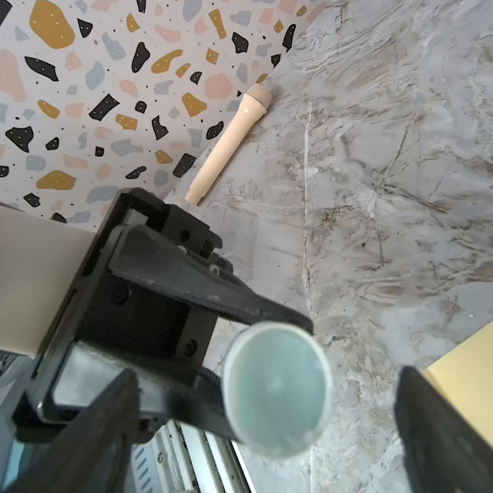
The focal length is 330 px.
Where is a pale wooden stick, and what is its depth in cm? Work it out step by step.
Location: (228, 142)
Edge pixels: (185, 199), (267, 87)
Apparent size = √((267 − 185)² + (199 − 87)²) = 139 px
Real size ≈ 23.6 cm
Distance from the camera = focal length × real size / apparent size = 330 × 23.6 / 139 = 56.0 cm
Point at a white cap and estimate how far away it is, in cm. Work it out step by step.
Location: (275, 387)
Edge pixels: (222, 388), (331, 393)
Apparent size = √((331 − 222)² + (393 − 388)²) = 109 px
Real size ≈ 3.2 cm
Distance from the camera = focal length × real size / apparent size = 330 × 3.2 / 109 = 9.7 cm
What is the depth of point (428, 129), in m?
0.404
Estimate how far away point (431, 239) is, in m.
0.344
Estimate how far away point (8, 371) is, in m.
0.698
